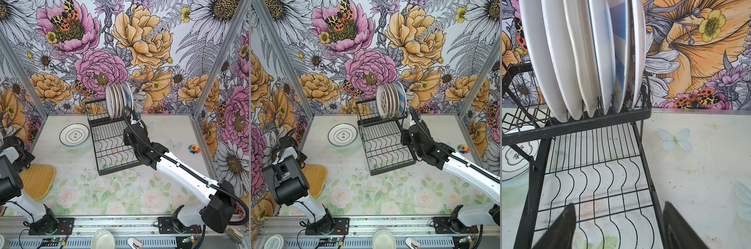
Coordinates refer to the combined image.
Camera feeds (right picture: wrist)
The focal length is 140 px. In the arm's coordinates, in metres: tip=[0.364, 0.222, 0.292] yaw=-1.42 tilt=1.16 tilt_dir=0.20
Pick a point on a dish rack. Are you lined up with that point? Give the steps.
Dish rack: at (560, 128)
Going straight down, the gripper lands at: (630, 242)
Error right in the image ≈ -0.084 m
Error up in the image ≈ 0.108 m
Image right, in the arm's axes = (cos(yaw), sin(yaw)) = (cos(-1.42), sin(-1.42)) = (0.150, -0.989)
Image up, in the arm's axes = (-sin(yaw), cos(yaw)) = (0.989, 0.150)
Move = error right * image right + error up * image up = -0.084 * (0.150, -0.989) + 0.108 * (0.989, 0.150) = (0.094, 0.099) m
New position = tip + move = (0.364, 0.222) + (0.094, 0.099) = (0.458, 0.321) m
Distance to move = sqrt(0.094^2 + 0.099^2) = 0.137 m
Lined up (within 0.02 m)? 0.137 >= 0.02, so no
